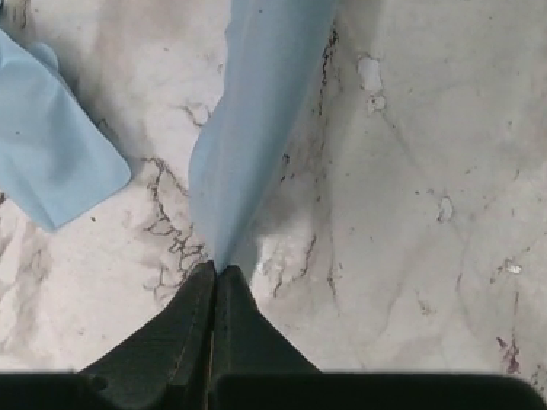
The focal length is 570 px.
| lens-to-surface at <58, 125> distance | 9 inches |
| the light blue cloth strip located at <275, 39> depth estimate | 6 inches |
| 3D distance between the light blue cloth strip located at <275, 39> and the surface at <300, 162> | 3 inches |
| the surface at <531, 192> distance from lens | 8 inches |
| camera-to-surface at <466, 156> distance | 8 inches |
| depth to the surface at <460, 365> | 8 inches |
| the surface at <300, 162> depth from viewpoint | 8 inches |
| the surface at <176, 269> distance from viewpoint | 9 inches |
